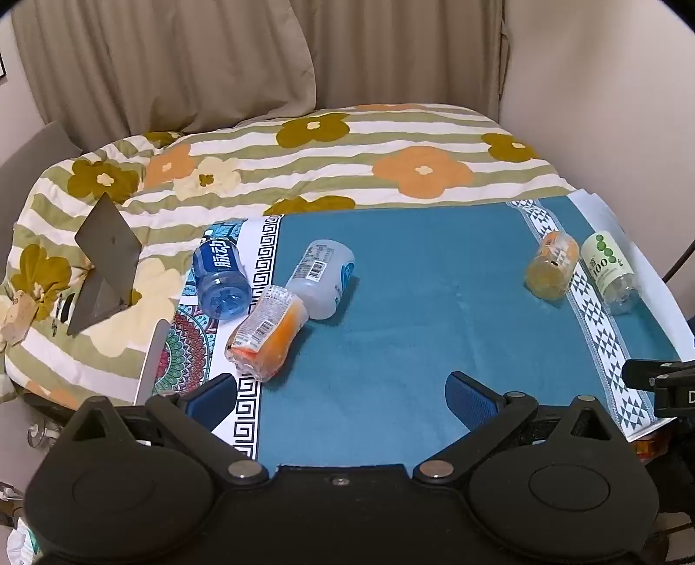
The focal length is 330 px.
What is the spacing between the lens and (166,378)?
1.056ft

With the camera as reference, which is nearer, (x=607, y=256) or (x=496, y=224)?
(x=607, y=256)

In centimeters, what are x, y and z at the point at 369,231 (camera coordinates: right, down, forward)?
(4.1, -10.0, 45.4)

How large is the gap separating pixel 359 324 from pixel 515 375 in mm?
184

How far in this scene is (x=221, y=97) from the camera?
3.815 feet

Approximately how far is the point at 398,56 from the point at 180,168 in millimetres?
1040

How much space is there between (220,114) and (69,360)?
1.207 meters

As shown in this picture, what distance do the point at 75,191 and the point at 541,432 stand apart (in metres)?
1.320

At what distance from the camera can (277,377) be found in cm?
33.0

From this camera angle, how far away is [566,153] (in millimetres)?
884

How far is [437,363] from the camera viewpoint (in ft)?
1.062

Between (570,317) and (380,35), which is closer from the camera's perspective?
(570,317)

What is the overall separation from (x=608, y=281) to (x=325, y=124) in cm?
103.3

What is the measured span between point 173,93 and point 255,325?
1.454m

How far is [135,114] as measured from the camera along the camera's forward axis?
3.624 feet

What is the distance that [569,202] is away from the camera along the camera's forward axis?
47.5 centimetres

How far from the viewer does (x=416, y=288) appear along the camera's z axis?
0.386 metres

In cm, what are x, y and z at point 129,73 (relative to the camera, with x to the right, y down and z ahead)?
(-94.5, -102.4, 93.7)

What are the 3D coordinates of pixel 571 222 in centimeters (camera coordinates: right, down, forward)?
(39.6, -13.6, 44.0)

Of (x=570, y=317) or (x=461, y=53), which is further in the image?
(x=461, y=53)

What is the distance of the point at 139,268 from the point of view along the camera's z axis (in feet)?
2.403

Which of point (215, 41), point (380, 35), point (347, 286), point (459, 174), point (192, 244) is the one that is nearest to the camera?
point (347, 286)

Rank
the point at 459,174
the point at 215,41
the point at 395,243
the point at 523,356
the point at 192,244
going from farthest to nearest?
1. the point at 215,41
2. the point at 459,174
3. the point at 192,244
4. the point at 395,243
5. the point at 523,356
